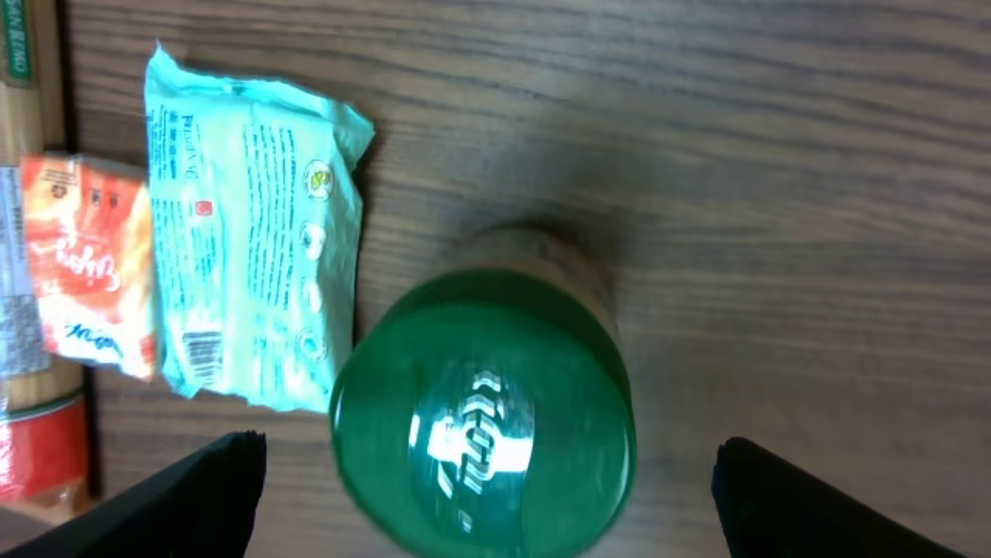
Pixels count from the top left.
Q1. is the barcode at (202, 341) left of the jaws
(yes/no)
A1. Yes.

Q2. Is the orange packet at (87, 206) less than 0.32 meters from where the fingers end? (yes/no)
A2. Yes.

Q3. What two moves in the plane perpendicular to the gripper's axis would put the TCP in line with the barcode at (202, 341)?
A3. Left by 0.106 meters; down by 0.026 meters.

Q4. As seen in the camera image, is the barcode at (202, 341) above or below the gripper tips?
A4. Above.

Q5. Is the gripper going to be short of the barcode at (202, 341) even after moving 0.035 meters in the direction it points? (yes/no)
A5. Yes.

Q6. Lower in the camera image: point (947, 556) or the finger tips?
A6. Point (947, 556).

